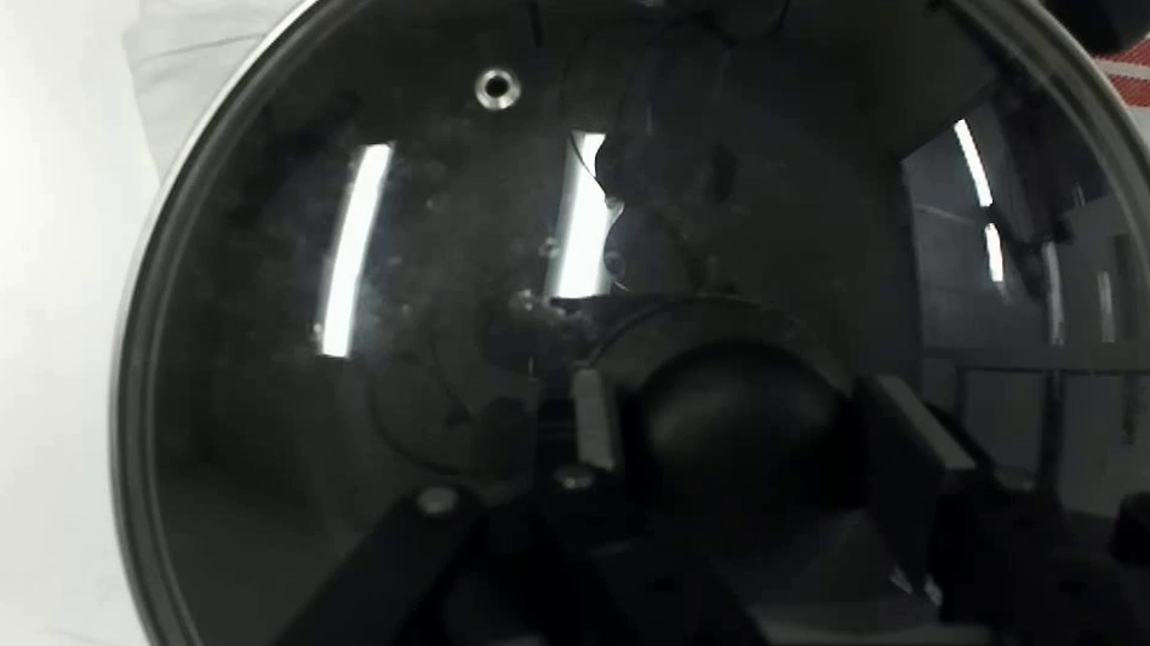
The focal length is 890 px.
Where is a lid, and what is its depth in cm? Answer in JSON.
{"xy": [650, 125], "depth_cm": 21.3}
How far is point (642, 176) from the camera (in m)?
0.214
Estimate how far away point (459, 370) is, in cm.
21.6
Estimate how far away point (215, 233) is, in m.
0.208
